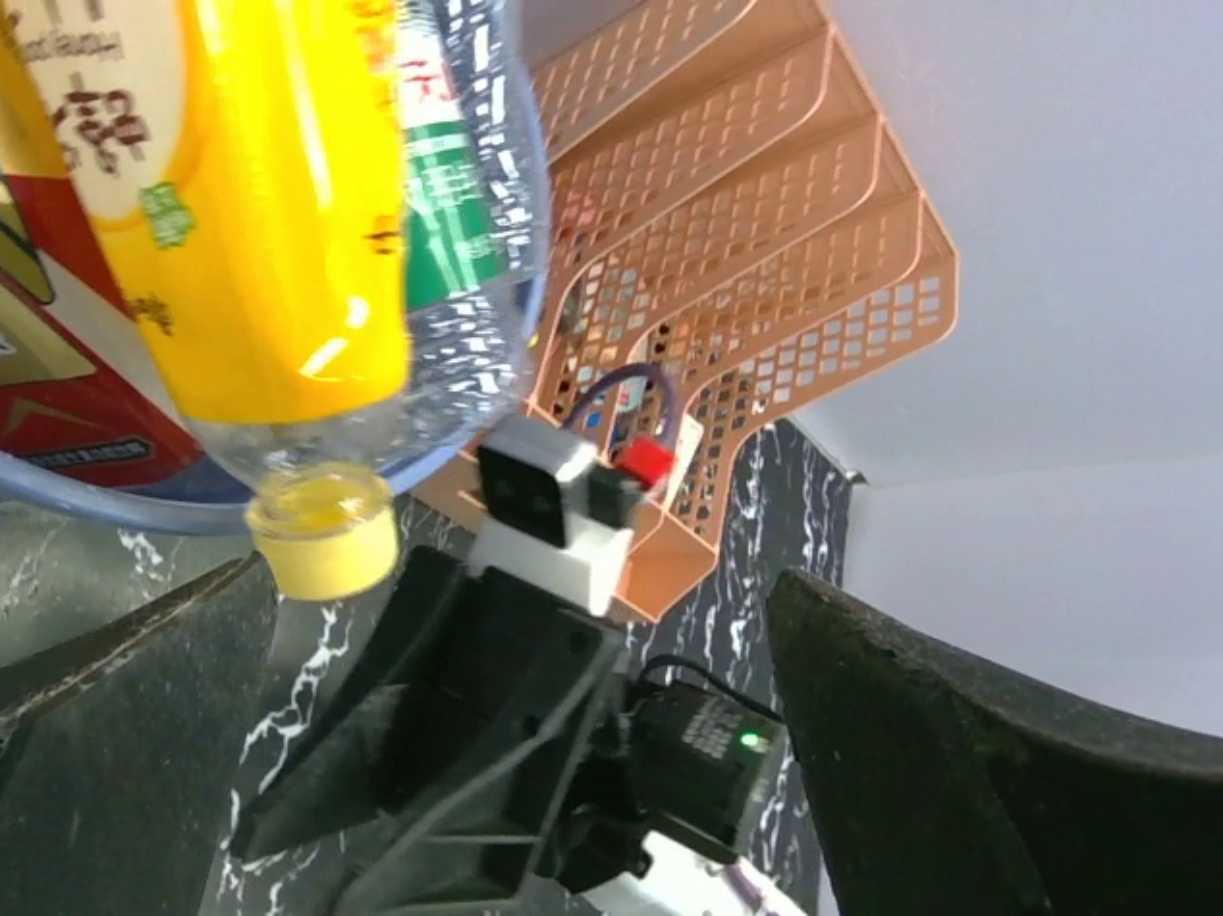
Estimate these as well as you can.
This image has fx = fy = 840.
the yellow cap located at (323, 511) width estimate	3 centimeters
the yellow bottle located at (215, 107) to the yellow cap located at (323, 511) dist	8 centimeters
closest to lens, the yellow cap located at (323, 511) or the yellow bottle located at (215, 107)	The yellow bottle
the green label located at (454, 259) camera distance	19 centimeters
